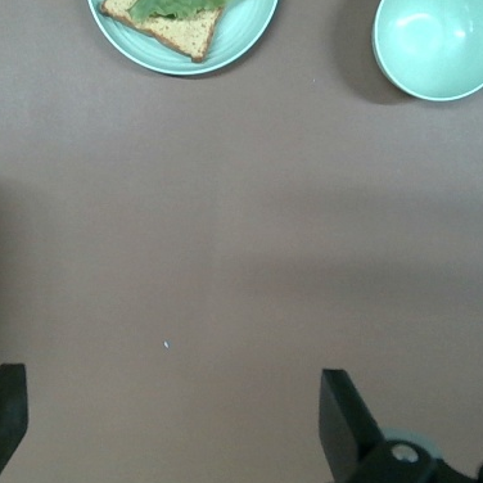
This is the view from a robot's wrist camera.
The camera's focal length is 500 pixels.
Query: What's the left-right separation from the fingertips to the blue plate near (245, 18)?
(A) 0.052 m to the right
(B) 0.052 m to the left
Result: (A)
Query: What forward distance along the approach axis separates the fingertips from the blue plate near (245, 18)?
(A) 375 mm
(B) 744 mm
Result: (A)
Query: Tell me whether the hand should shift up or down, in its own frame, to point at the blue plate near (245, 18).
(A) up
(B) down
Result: (A)
